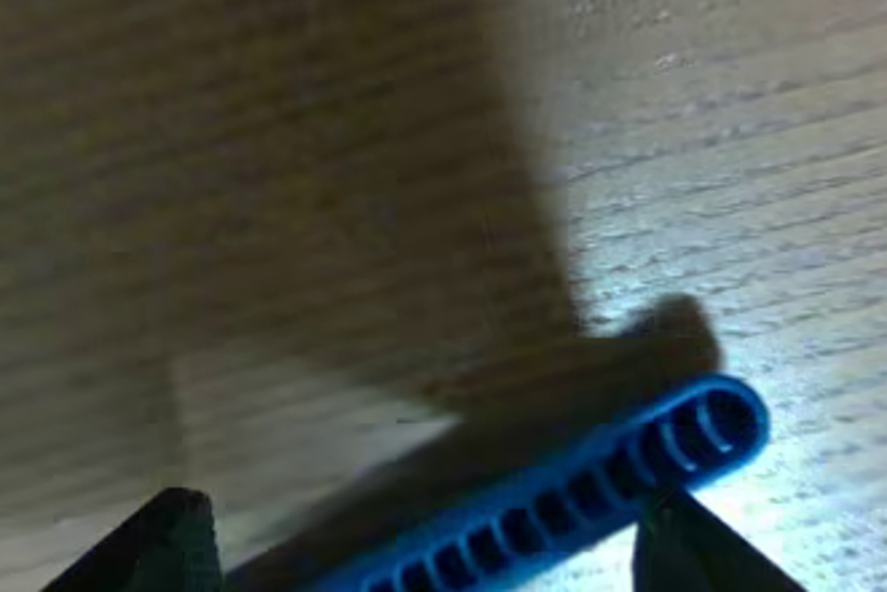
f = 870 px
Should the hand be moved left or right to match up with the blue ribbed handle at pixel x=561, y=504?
right
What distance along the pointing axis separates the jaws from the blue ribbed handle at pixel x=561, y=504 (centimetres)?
about 0.6 centimetres
